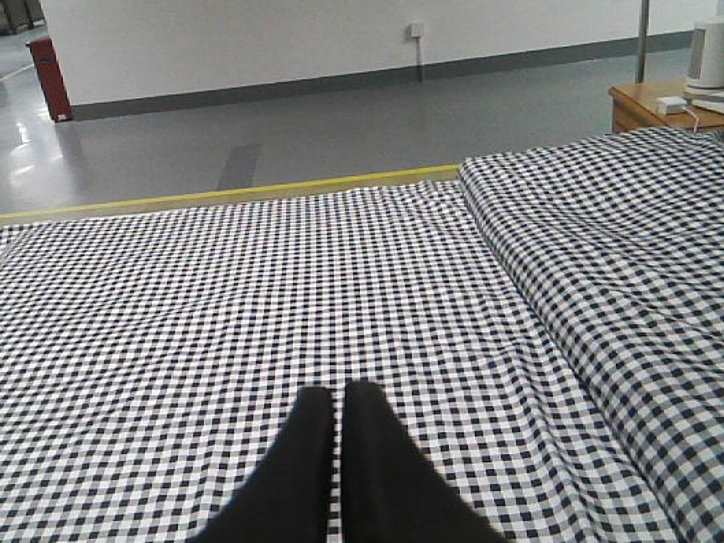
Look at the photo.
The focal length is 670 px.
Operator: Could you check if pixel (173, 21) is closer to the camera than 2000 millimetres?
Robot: No
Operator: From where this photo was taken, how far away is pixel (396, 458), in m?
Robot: 0.098 metres
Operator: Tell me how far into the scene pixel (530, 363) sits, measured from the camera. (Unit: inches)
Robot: 34.1 inches
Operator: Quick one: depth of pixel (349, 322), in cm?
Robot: 100.5 centimetres
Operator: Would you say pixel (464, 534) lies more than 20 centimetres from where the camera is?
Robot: No
